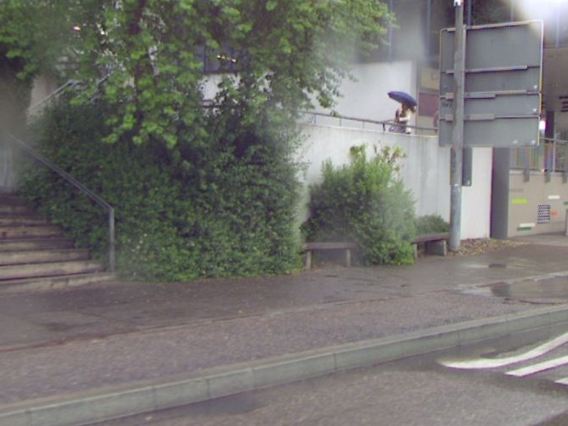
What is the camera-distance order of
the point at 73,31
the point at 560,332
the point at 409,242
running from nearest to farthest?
the point at 560,332 < the point at 73,31 < the point at 409,242

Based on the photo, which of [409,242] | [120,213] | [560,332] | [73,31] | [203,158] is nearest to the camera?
[560,332]

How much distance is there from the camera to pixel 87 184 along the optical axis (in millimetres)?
12418

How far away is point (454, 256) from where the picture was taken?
18846 millimetres

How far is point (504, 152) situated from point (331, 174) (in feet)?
27.0

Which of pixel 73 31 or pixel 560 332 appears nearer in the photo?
pixel 560 332

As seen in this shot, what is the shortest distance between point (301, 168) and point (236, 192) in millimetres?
3725

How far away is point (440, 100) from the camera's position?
69.1 feet

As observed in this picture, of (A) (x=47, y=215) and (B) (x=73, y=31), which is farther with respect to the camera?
(A) (x=47, y=215)

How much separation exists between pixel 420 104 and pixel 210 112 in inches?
496

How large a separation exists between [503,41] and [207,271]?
35.7ft

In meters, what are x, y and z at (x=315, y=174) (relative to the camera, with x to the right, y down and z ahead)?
(0.63, -0.76, 17.37)

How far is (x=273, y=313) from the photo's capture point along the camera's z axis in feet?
32.2

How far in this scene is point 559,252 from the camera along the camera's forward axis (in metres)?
20.1

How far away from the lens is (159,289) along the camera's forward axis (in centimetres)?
1129

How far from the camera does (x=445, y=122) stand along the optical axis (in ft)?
69.8

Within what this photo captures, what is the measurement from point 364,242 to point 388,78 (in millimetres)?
9971

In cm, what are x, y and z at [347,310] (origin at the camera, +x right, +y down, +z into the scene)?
(73, 109, 1000)

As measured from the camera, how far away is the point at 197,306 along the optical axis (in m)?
10.0

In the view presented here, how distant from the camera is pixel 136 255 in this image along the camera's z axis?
11953 millimetres

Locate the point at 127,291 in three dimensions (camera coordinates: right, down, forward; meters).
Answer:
(-2.03, 0.97, 10.81)

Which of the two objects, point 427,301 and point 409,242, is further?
point 409,242

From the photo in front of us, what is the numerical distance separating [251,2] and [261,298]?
3.62 m
